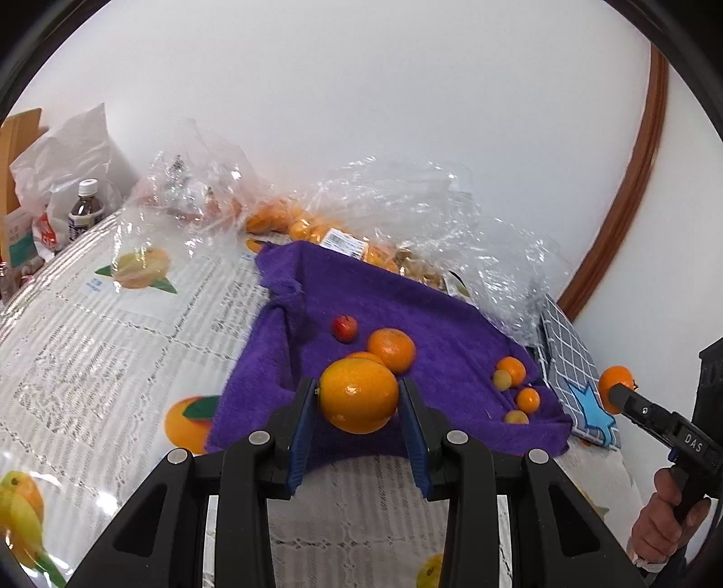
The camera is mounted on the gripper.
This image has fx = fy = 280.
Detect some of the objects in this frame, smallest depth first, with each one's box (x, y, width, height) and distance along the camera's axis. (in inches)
1. red fruit: [331, 315, 27, 28], 9.3 in
2. clear plastic bag: [110, 120, 149, 169], 9.5 in
3. purple towel: [207, 242, 364, 227], 12.5 in
4. clear plastic bag: [246, 157, 320, 188], 16.4 in

